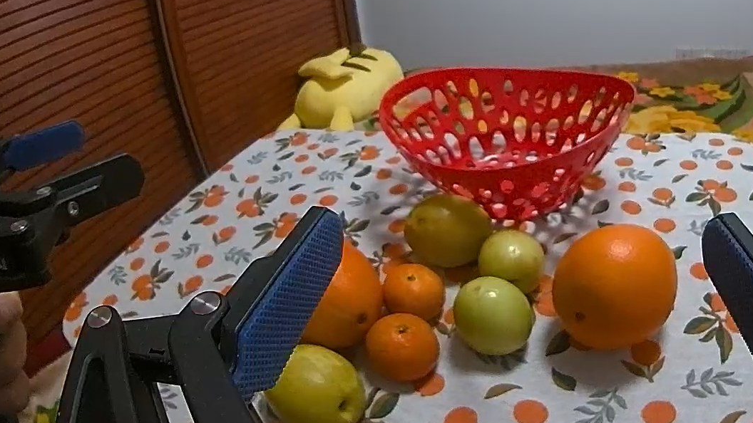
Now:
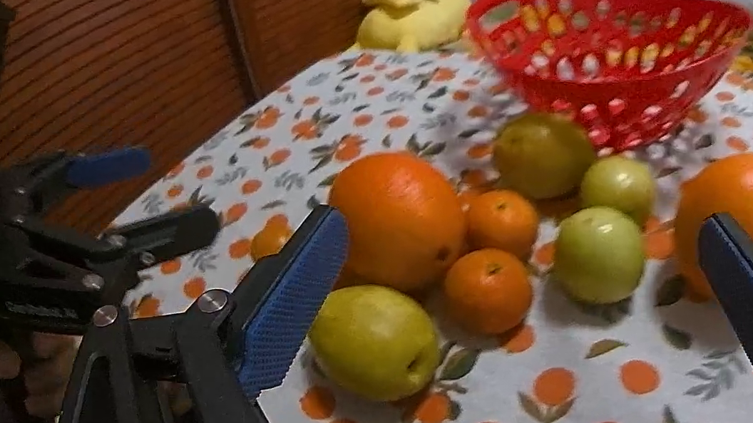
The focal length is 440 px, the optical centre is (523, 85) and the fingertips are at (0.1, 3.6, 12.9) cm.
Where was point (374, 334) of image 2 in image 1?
[308, 381]
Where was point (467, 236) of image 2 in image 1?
[383, 302]
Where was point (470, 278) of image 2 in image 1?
[384, 337]
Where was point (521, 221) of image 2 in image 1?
[428, 288]
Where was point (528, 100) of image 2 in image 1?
[434, 183]
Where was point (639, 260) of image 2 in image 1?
[526, 318]
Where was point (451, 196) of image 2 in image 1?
[369, 270]
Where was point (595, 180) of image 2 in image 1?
[489, 253]
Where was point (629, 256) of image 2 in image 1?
[514, 316]
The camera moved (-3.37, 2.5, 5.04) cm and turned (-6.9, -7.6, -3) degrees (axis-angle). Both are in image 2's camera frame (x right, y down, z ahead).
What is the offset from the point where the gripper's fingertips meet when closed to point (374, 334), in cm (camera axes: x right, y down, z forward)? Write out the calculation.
In image 1: (308, 381)
Lens distortion: too large to triangulate
Estimated depth ≈ 15.7 cm
Right of the camera ≈ -6.3 cm
Down from the camera ≈ 10.5 cm
From the fingertips = (right, down, depth) - fingertips = (-6.3, 10.5, 15.7) - (0.1, 3.6, 12.9) = (-6.4, 6.9, 2.8) cm
Between the fingers? no
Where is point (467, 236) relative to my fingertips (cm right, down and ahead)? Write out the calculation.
In image 1: (383, 302)
Lens distortion: too large to triangulate
Estimated depth ≈ 24.7 cm
Right of the camera ≈ -3.3 cm
Down from the camera ≈ 8.9 cm
From the fingertips = (right, down, depth) - fingertips = (-3.3, 8.9, 24.7) - (0.1, 3.6, 12.9) = (-3.4, 5.3, 11.8) cm
Between the fingers? no
